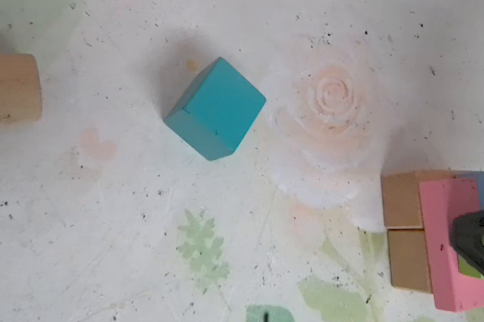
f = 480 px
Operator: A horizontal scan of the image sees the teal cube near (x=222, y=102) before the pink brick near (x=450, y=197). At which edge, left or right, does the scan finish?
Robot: Right
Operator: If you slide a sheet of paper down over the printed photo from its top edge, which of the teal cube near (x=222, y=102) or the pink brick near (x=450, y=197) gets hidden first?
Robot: The teal cube
